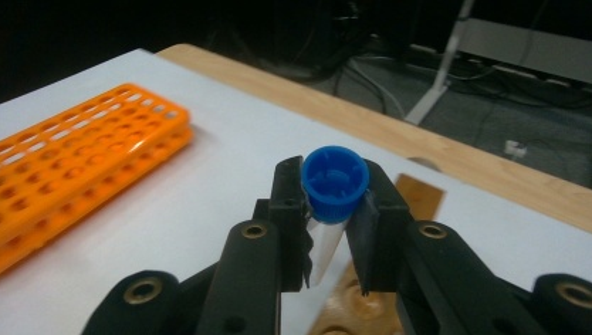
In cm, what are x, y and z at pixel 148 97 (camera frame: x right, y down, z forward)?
(-18.1, -8.6, 37.6)

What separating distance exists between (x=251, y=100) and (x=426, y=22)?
71.24 inches

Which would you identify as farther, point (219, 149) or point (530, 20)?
point (530, 20)

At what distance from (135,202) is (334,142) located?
0.777 ft

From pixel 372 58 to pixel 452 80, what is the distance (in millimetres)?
480

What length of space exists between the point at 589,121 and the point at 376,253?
6.435 ft

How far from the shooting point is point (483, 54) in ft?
4.67

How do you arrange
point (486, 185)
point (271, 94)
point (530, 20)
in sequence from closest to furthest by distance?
point (486, 185), point (271, 94), point (530, 20)

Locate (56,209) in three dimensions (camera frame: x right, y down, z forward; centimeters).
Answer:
(-21.2, 3.7, 26.8)

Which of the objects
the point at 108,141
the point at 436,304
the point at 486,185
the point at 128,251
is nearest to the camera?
the point at 436,304

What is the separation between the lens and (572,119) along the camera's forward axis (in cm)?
147.4

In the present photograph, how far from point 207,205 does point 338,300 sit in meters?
0.19

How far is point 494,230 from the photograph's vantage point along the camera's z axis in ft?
0.98

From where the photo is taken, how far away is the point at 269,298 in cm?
5.1

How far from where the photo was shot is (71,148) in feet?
1.01

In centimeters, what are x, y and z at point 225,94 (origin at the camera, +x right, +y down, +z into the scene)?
(-10.8, -11.2, 46.9)

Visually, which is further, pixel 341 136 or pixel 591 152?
pixel 591 152

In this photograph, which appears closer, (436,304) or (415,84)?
(436,304)

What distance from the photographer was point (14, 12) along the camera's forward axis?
81.5 cm

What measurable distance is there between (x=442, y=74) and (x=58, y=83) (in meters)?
1.56

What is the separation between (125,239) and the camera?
0.949 feet

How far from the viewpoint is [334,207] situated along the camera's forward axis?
0.281 ft

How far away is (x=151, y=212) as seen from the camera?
1.023 feet
